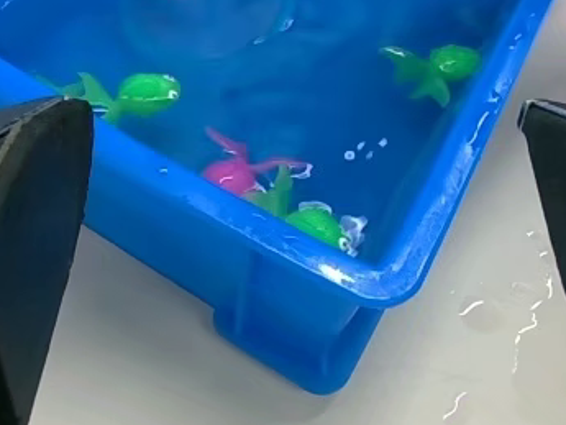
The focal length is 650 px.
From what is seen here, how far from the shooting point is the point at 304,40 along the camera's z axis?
278 millimetres

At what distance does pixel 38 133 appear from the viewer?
0.239 feet

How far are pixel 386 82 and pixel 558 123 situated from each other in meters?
0.19

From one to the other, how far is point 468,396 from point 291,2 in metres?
0.18

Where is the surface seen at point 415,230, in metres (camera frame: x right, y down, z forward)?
(0.034, 0.004, 0.168)

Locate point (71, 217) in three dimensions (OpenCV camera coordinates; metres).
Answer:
(-0.029, 0.001, 0.088)

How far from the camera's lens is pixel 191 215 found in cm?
16.9

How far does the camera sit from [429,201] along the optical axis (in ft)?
0.57

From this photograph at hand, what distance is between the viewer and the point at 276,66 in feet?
0.88

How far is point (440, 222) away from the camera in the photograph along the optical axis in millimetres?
170

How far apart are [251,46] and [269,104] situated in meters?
0.03

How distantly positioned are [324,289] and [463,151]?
0.198 ft

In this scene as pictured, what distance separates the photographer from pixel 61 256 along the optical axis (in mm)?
82

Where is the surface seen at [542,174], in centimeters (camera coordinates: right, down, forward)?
(3.8, -0.6, 9.5)

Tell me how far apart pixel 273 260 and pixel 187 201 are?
26mm

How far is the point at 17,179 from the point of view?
0.217 ft

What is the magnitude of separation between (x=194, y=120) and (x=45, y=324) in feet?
0.58

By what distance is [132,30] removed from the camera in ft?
0.88
